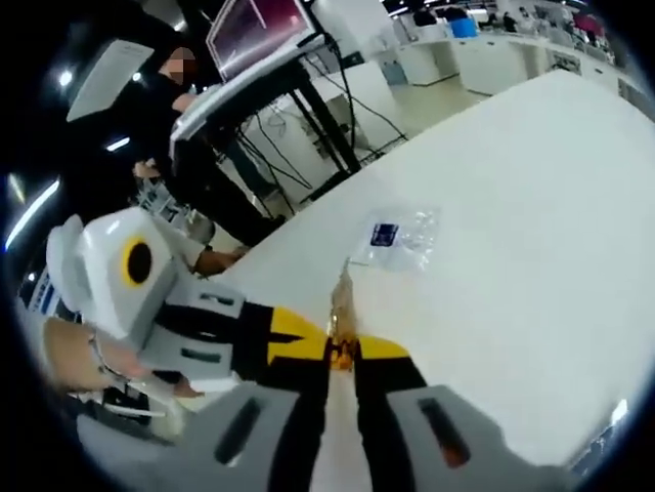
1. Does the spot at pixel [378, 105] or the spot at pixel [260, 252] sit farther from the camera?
the spot at pixel [378, 105]
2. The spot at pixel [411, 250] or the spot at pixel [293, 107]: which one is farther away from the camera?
the spot at pixel [293, 107]
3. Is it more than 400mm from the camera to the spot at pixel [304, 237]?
no
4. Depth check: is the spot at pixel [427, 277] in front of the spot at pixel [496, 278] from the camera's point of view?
no
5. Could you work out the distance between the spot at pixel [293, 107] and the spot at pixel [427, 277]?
1579mm
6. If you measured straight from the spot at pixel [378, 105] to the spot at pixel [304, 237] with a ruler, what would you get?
1793mm
